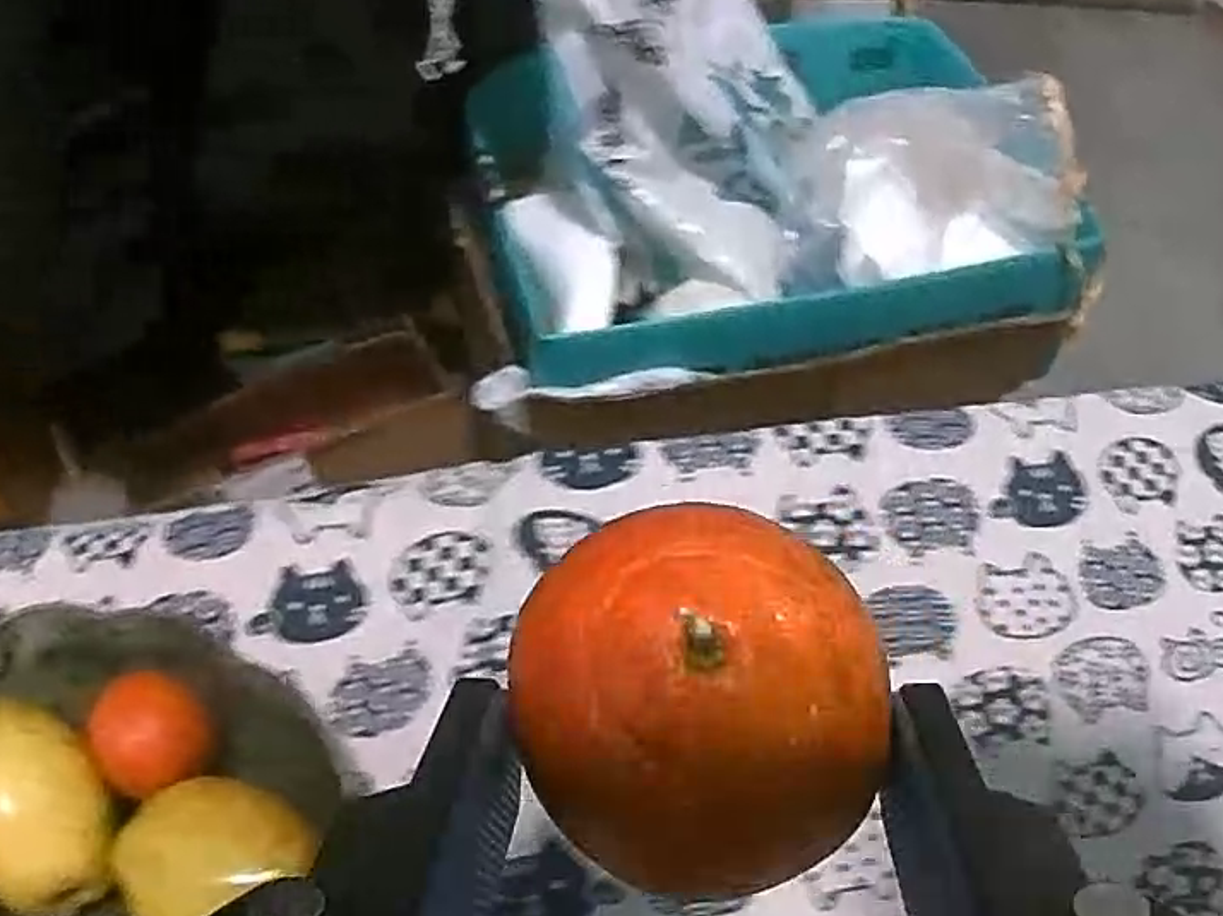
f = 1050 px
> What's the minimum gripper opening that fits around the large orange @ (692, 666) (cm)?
4.0 cm
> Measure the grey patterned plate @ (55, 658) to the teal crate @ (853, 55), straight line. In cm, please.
65.4 cm
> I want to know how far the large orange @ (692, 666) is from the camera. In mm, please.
99 mm
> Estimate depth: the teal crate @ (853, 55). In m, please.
0.744 m
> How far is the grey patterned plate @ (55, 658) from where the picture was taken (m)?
0.356 m
